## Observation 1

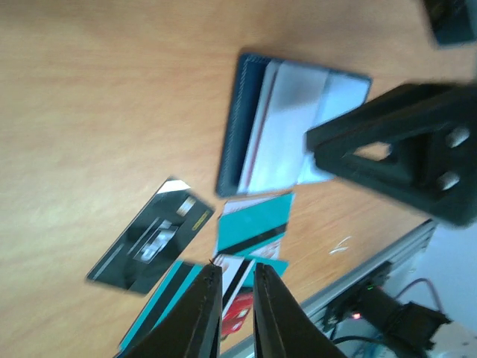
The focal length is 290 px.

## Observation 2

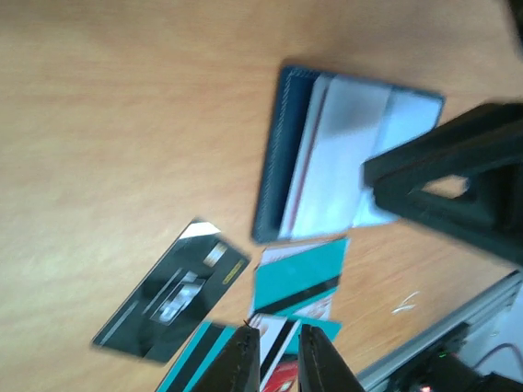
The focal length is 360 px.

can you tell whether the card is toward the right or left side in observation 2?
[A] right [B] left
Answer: [B]
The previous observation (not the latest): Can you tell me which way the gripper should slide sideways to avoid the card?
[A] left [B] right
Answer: [B]
